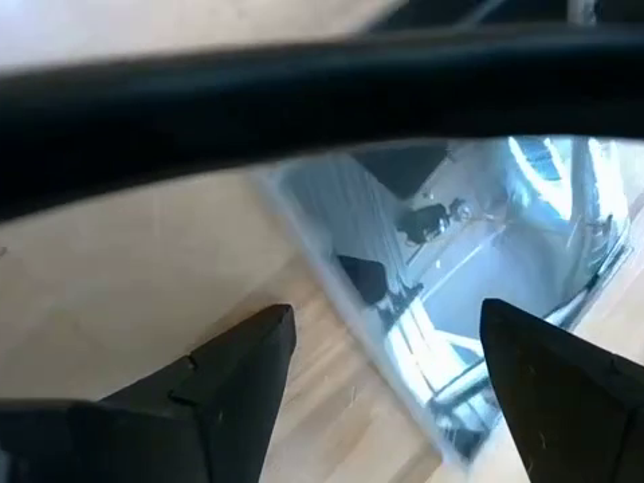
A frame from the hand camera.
depth from camera for the surface at 613,358
No need to be exact. Write numbers in words.
seven centimetres
Is the surface at 548,226 in excess of 6 centimetres from the lens?
yes
Find the difference in distance from the camera, the surface at 114,314 versus the surface at 623,403. No need to be exact. Write numbers in words.
three centimetres
Depth-wise, the surface at 251,204 or the surface at 616,373: which comes first?
the surface at 616,373
How much distance separates the camera from the surface at 456,393? No need to be exact. Write numbers in words.
thirteen centimetres
Estimate, in the real 3D scene, the distance from the surface at 613,358 to the surface at 456,393. No need to be exact. Write numbers in words.
seven centimetres
